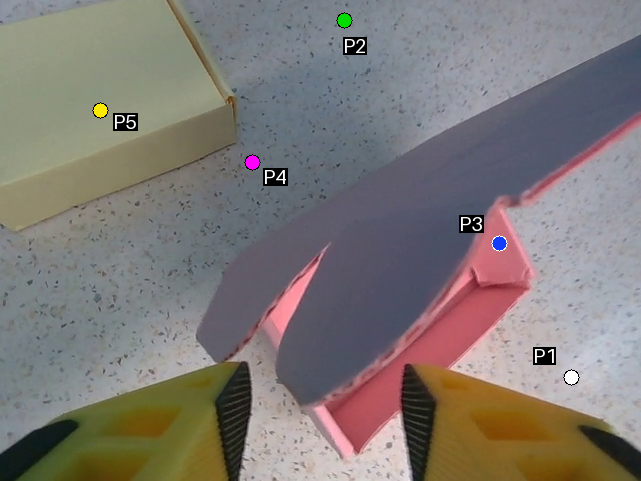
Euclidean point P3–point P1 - 11.0 centimeters
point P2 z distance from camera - 32.9 centimeters
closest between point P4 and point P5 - point P5
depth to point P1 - 25.9 centimeters
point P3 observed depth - 23.8 centimeters
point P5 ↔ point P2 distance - 21.4 centimeters
